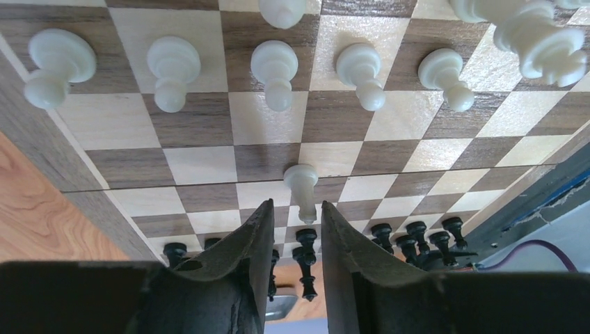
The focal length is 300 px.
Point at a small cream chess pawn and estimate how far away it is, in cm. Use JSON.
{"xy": [441, 65], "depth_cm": 10.9}
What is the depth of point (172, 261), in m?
0.211
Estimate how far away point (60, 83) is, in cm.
8.0
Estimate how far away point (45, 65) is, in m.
0.087
